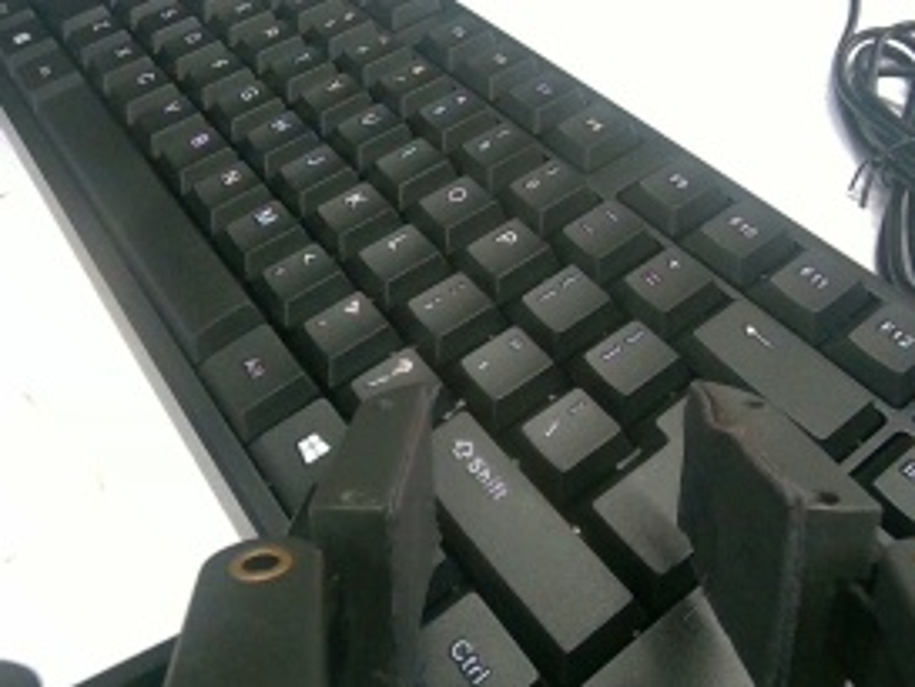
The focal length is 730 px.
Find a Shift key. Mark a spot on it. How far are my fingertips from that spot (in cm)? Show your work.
Where the fingertips would meet: pixel (552, 443), depth ~ 11.2 cm
Shift key: pixel (558, 594), depth ~ 11.4 cm
Forward = object depth - fingertip depth = 11.4 - 11.2 = 0.2 cm
Right of the fingertips ~ 0.1 cm
Down from the fingertips ~ 2.4 cm
Total distance = sqrt(forward**2 + right**2 + down**2) = sqrt(0.2**2 + 0.1**2 + 2.4**2) = 2.4 cm
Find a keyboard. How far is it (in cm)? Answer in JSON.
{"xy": [373, 212], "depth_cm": 16.5}
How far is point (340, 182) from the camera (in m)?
0.172
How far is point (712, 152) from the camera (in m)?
0.205
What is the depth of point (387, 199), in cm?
17.5
